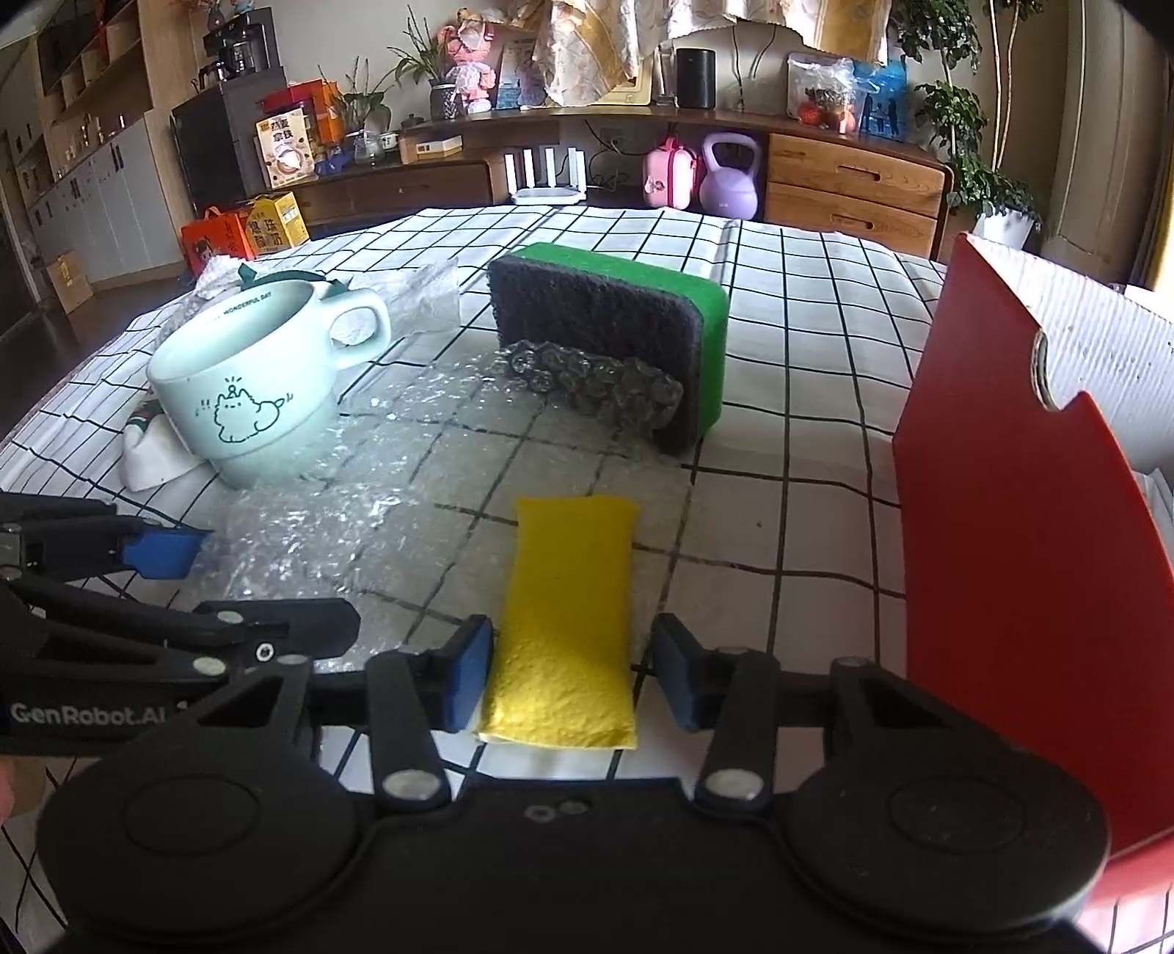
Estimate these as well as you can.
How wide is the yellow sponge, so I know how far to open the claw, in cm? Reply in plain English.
3.7 cm, roughly.
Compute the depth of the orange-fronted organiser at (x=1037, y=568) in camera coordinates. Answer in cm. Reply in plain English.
Looks like 8.9 cm.
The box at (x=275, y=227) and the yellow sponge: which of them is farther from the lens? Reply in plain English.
the box
